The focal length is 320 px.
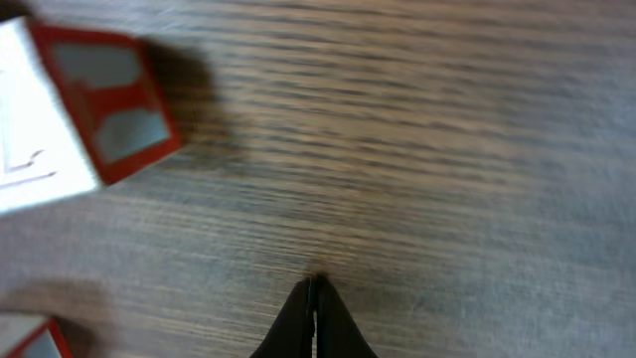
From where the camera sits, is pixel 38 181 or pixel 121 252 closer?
pixel 38 181

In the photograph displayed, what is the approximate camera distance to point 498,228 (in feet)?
0.27

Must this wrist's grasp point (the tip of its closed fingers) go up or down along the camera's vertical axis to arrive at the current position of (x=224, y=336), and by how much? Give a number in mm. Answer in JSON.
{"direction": "down", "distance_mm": 19}

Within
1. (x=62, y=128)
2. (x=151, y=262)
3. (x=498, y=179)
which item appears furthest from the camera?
(x=151, y=262)

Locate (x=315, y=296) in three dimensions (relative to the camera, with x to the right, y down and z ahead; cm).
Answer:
(0.0, 3.3, 8.8)

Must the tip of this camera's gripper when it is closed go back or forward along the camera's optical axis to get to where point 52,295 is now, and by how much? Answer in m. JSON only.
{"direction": "forward", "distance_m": 0.018}

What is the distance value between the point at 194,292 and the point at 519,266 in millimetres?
96

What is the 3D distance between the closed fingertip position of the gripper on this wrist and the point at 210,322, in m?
0.04

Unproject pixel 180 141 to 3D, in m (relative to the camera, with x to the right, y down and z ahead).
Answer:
(-0.036, -0.010, 0.086)

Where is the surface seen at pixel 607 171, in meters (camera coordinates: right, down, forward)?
(0.069, -0.002, 0.075)

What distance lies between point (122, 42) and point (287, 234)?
62 mm

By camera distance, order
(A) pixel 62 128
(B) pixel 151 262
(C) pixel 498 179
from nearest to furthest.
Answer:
(A) pixel 62 128 → (C) pixel 498 179 → (B) pixel 151 262

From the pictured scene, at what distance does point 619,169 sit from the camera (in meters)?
0.07

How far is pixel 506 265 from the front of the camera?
0.09 meters

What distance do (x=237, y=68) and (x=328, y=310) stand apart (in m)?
0.06

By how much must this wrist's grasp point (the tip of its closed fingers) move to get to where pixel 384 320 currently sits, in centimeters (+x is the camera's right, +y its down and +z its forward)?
(2.1, 0.8, 0.2)

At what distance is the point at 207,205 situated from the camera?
0.09m

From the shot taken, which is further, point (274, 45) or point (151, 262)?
point (151, 262)

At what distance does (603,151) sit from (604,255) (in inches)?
1.10

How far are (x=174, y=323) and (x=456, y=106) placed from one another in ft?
0.36

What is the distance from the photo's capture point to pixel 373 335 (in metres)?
0.10

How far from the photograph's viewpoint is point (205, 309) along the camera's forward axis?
4.13 inches

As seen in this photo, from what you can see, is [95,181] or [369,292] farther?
[369,292]

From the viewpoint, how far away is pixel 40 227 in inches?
4.04

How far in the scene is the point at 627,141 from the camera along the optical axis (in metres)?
0.07

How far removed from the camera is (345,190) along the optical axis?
3.33 inches
